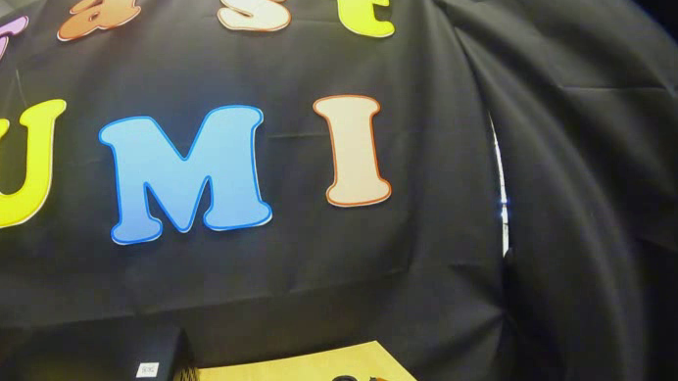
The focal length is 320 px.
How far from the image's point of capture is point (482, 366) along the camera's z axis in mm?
693

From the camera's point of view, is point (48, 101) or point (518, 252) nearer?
point (48, 101)

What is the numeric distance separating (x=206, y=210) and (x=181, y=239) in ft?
0.283

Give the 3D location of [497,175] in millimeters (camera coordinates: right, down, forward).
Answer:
(431, -67, 782)

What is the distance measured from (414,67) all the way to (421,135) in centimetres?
23.2

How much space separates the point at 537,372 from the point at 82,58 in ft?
4.763

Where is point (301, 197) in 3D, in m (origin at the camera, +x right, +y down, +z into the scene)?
(-0.081, 0.016, 0.676)

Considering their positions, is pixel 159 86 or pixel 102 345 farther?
pixel 159 86

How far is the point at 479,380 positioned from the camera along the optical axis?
0.684m

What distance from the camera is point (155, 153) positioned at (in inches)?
22.27

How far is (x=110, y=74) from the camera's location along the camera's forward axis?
52.9 centimetres

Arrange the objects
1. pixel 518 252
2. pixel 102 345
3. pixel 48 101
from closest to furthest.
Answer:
1. pixel 102 345
2. pixel 48 101
3. pixel 518 252

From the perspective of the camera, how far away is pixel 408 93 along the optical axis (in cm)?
79.0

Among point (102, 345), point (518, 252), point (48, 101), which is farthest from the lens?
point (518, 252)

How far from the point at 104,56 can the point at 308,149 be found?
56.1 centimetres

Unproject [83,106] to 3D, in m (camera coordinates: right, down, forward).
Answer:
(-0.533, -0.256, 0.503)

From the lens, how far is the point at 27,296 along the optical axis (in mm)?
402

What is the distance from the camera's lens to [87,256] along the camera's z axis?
0.486m

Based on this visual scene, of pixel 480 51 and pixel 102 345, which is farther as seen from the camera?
pixel 480 51

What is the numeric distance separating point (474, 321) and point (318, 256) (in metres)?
0.480

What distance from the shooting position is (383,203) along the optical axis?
2.448ft

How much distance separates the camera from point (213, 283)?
0.588m

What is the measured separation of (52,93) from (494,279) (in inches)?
48.42
